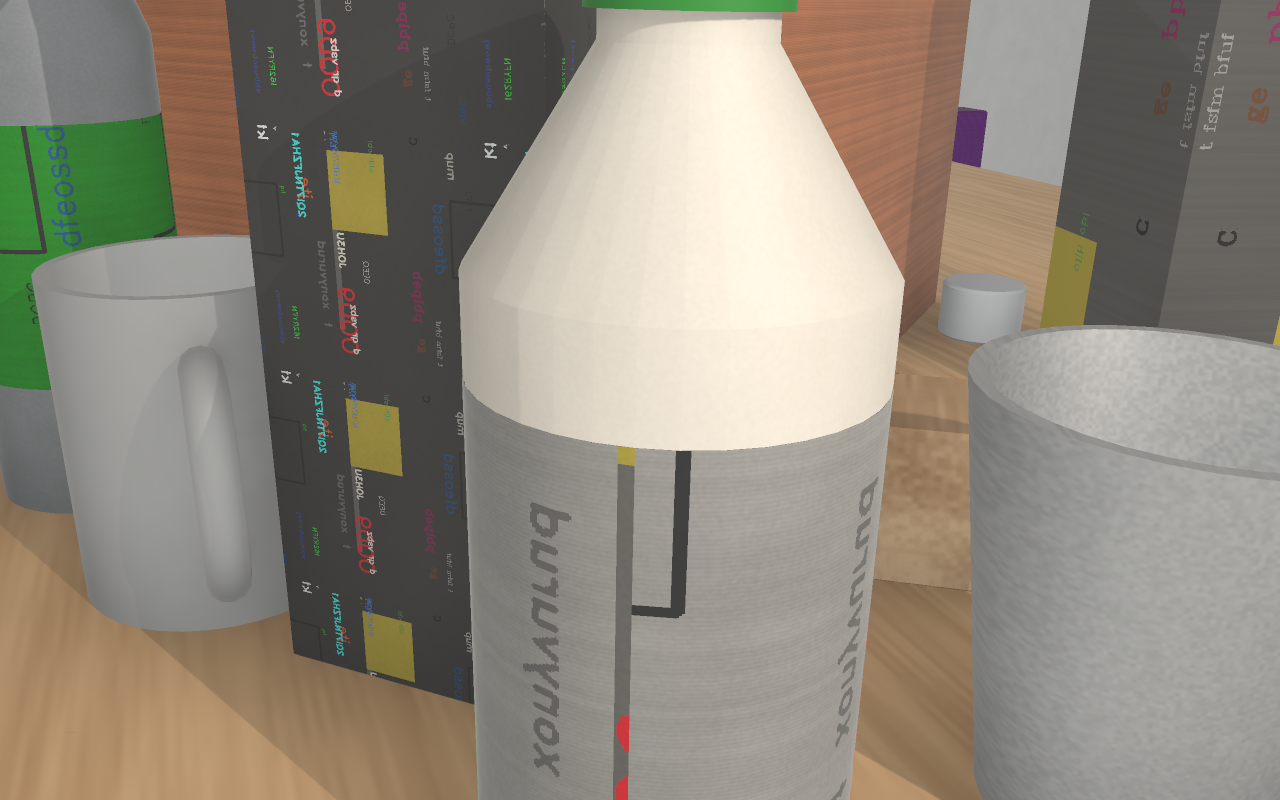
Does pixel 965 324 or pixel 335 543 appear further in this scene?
pixel 965 324

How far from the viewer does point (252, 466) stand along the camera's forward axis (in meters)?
0.267

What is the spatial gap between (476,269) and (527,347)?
0.055 feet

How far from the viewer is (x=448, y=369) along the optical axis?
0.222 meters

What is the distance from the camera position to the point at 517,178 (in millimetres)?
156

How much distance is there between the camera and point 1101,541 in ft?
0.573

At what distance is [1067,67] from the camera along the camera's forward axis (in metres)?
3.896

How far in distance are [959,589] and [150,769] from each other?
20.4 cm

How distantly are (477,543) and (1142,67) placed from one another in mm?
314

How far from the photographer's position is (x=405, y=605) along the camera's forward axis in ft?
0.809

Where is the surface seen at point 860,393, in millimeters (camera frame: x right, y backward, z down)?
(30, -150, -1)

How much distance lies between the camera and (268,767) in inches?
8.99

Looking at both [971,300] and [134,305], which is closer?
[134,305]

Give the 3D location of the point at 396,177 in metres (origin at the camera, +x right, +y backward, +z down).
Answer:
(-0.047, -0.212, -0.043)

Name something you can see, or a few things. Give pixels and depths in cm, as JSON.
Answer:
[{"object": "cylinder", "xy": [980, 307], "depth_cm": 50.8}]

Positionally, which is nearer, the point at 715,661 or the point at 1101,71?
the point at 715,661

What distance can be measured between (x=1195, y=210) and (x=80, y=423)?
0.334 m

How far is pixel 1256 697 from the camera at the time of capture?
0.177 metres
